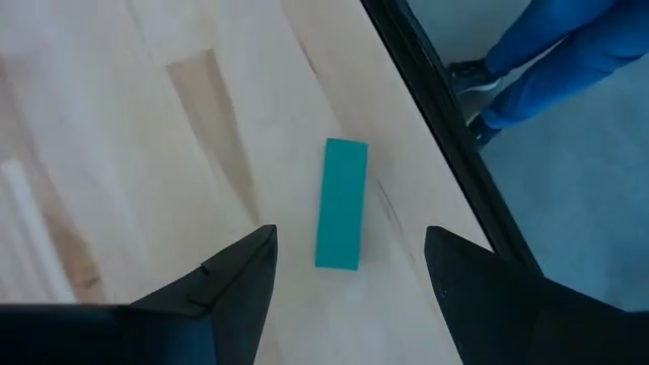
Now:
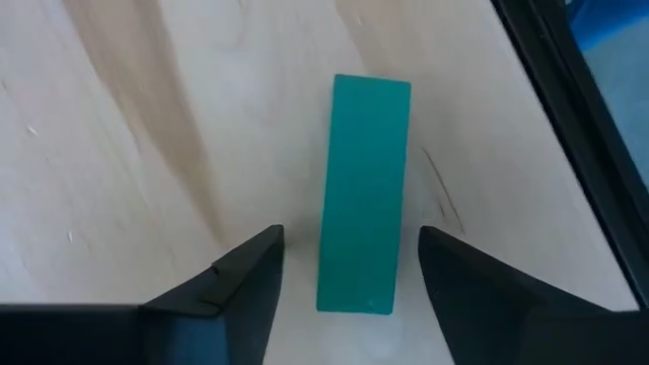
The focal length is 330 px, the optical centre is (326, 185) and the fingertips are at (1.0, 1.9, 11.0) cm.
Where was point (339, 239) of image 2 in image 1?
[328, 225]
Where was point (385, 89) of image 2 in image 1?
[354, 146]
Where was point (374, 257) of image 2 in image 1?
[347, 237]
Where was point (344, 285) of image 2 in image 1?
[330, 253]
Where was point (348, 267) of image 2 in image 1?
[333, 241]
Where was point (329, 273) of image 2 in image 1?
[322, 243]
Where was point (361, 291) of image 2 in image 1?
[340, 256]
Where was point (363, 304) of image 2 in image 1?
[341, 264]
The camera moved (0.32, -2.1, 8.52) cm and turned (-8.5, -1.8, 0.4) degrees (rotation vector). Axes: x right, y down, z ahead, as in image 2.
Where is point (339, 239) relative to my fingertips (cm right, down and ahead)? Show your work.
In image 1: (328, 225)
Lens distortion: small
Without the rotation = (328, 225) rotated by (8.5, 1.8, -0.4) degrees = (338, 176)
Shift in y = 176 - 239 = -63 px
Pixels from centre = 176 - 185 = -9 px
Depth = (focal length · move down - pixels from centre · move ahead) / shift = (330 · (-2.1) - (-9) · 8.52) / (-63) = (-693 - (-76.68)) / (-63) = -616.32 / (-63) = 9.8 cm
Right of the camera = (x - centre x) · depth / focal length = (339 - 326) · 9.8 / 330 = 0.4 cm
Down from the camera = (y - centre y) · depth / focal length = (239 - 185) · 9.8 / 330 = 1.6 cm
From the fingertips = (right, down, depth) - fingertips = (0.4, 1.6, 9.8) - (1.0, 1.9, 11.0) = (-0.6, -0.3, -1.2) cm
If I closed now, would that point be between the fingertips? yes
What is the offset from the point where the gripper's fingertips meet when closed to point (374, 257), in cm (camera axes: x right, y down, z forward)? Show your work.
In image 1: (347, 237)
Lens distortion: small
Without the rotation = (347, 237) rotated by (8.5, 1.8, -0.4) degrees = (357, 188)
Shift in y = 188 - 257 = -69 px
Pixels from centre = 188 - 185 = 3 px
Depth = (focal length · move down - pixels from centre · move ahead) / shift = (330 · (-2.1) - 3 · 8.52) / (-69) = (-693 - 25.56) / (-69) = -718.56 / (-69) = 10.4 cm
Right of the camera = (x - centre x) · depth / focal length = (374 - 326) · 10.4 / 330 = 1.5 cm
Down from the camera = (y - centre y) · depth / focal length = (257 - 185) · 10.4 / 330 = 2.3 cm
From the fingertips = (right, down, depth) - fingertips = (1.5, 2.3, 10.4) - (1.0, 1.9, 11.0) = (0.5, 0.4, -0.6) cm
If I closed now, would that point be between the fingertips? yes
